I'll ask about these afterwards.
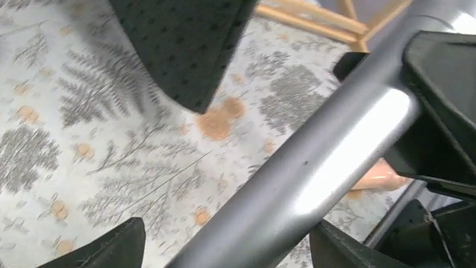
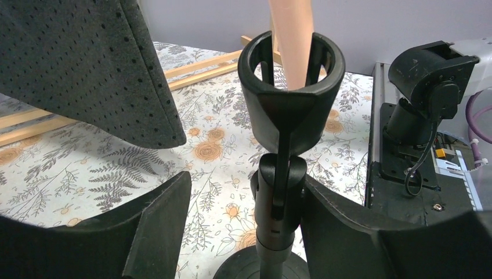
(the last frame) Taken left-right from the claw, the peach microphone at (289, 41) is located 38 mm right.
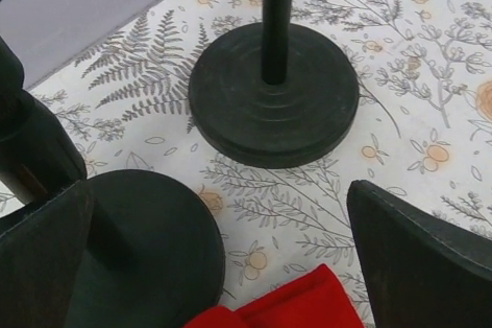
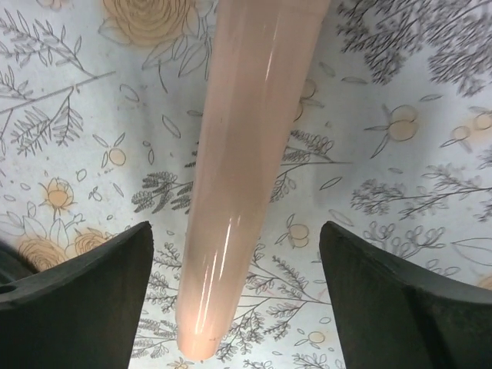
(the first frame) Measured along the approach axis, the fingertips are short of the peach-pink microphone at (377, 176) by 224 mm.
